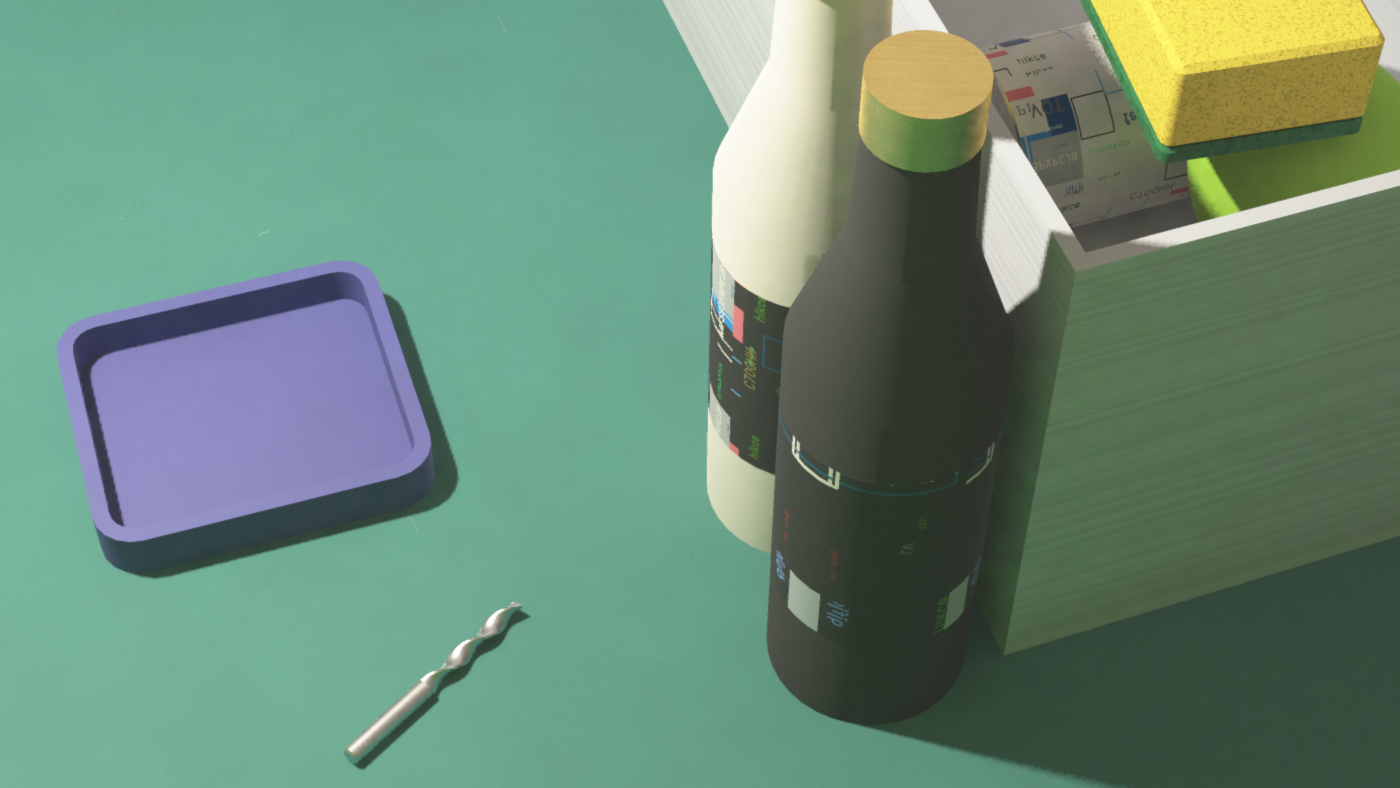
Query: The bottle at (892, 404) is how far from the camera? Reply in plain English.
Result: It's about 61.9 cm away.
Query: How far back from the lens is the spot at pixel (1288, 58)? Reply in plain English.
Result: It's roughly 70.2 cm from the lens.
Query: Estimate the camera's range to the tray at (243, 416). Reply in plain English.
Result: I'd estimate 79.6 cm.
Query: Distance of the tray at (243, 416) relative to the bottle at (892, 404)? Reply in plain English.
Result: approx 26.4 cm
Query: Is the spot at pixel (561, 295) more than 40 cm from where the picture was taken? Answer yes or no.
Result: Yes
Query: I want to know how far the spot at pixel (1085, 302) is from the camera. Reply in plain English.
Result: That's 62.5 cm.
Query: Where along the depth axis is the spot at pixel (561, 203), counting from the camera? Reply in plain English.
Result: It's about 86.3 cm away.
